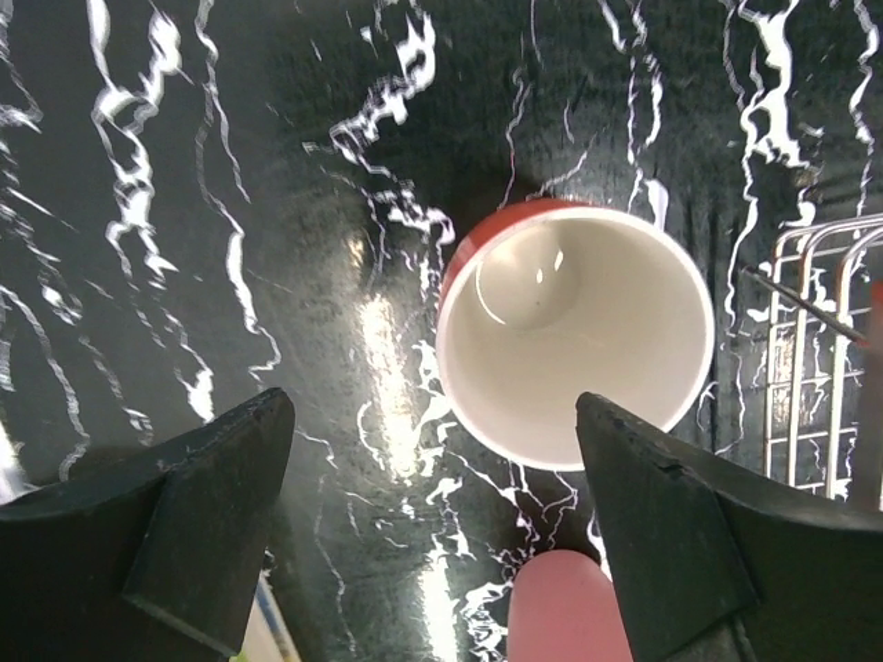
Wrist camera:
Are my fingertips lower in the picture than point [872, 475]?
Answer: no
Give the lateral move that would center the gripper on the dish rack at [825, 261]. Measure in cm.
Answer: right 18.3 cm
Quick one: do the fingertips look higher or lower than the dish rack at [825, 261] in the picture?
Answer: lower
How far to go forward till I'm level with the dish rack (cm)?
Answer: 11.1 cm
